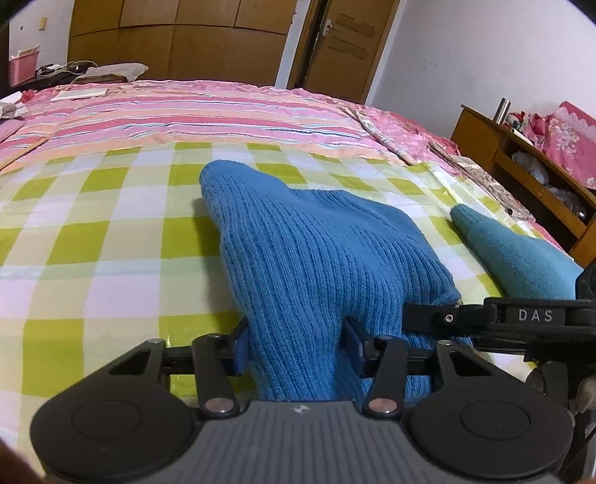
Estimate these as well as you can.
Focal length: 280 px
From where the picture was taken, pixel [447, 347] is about 8 centimetres away.
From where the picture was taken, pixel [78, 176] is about 26 centimetres away.
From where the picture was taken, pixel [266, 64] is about 172 centimetres away.
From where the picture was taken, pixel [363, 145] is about 56 centimetres away.
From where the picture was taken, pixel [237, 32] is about 144 centimetres away.
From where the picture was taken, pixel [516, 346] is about 12 centimetres away.
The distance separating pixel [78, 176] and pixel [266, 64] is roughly 200 centimetres.
